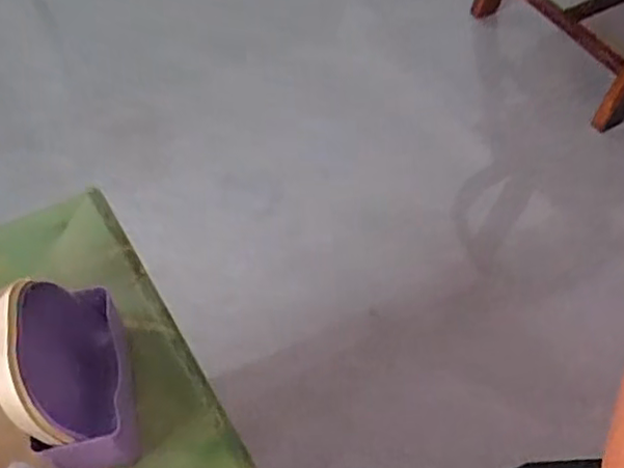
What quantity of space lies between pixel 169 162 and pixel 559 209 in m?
0.954

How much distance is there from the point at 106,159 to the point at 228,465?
106.1 cm

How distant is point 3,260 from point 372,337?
66.6 cm

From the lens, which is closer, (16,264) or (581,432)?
(16,264)

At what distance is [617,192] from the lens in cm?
167.8

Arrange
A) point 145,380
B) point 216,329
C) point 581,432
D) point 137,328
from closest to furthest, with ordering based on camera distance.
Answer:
point 145,380 < point 137,328 < point 581,432 < point 216,329

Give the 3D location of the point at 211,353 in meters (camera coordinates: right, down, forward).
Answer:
(-0.171, 0.211, 1.162)

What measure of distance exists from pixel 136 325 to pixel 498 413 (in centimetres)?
63.9

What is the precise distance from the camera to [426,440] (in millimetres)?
1019

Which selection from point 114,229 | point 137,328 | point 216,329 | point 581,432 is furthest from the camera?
point 216,329

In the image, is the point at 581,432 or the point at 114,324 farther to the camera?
the point at 581,432

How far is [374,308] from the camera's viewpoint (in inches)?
48.16

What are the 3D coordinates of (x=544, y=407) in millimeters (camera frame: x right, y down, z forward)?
(379, 282, 1017)

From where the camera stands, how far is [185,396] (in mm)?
586

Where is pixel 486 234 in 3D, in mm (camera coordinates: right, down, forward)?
(445, 2, 1651)

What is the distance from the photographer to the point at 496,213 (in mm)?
1616

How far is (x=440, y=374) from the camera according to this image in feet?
3.501

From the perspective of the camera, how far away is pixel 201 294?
1154mm

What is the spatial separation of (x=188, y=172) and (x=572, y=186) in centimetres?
92.1

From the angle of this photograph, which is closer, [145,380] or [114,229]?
[145,380]

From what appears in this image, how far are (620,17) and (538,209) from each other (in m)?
0.493

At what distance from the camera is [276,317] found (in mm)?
1190

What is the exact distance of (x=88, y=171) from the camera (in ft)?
4.979
